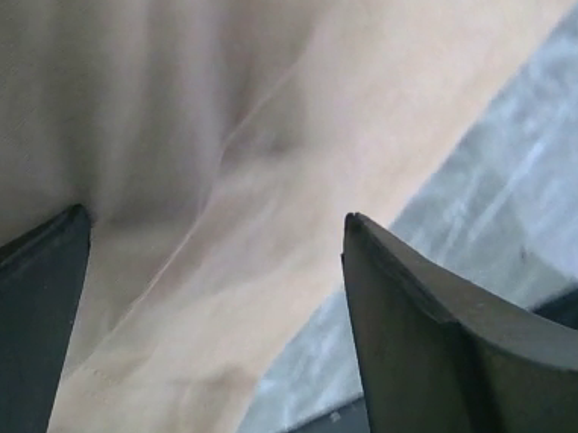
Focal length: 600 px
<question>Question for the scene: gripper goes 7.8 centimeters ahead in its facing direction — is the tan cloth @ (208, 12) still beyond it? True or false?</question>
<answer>False</answer>
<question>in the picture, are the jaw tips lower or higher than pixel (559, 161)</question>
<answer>Lower</answer>
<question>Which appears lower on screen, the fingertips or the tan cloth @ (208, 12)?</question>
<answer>The fingertips</answer>
